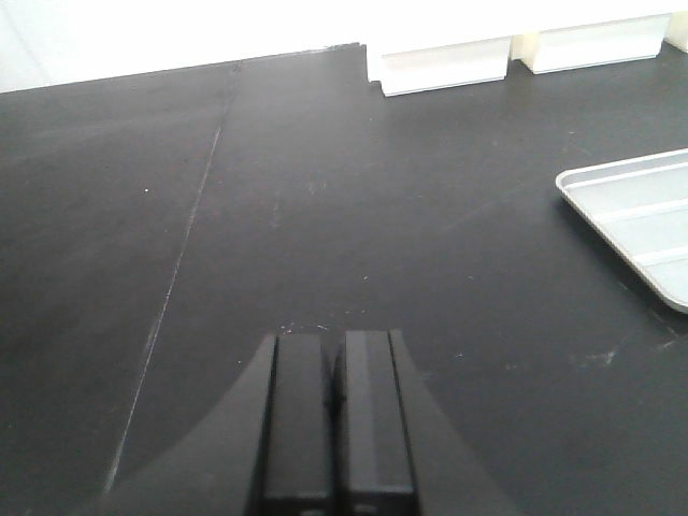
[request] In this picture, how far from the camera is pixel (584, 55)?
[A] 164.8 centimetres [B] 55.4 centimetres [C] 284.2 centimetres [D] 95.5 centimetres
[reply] [B]
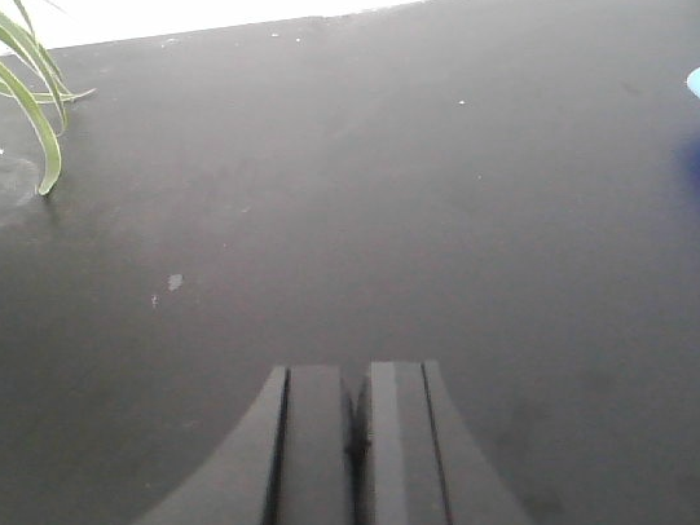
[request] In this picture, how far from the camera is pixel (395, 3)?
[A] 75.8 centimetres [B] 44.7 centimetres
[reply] [A]
